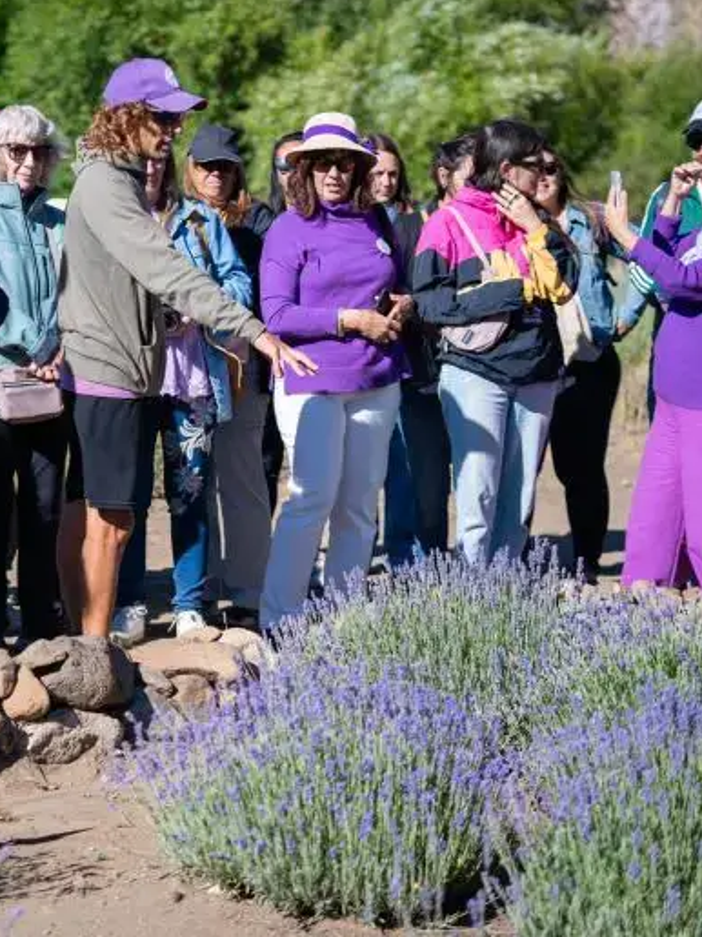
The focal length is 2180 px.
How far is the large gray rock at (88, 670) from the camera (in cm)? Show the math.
Opposite edges: (41, 676), (136, 676)
True span ≈ 27.8 cm
Apparent span = 136 − 41 = 95 px
Distance from the camera = focal length × true span ÷ apparent span = 2180 × 27.8 ÷ 95 = 637.9 cm
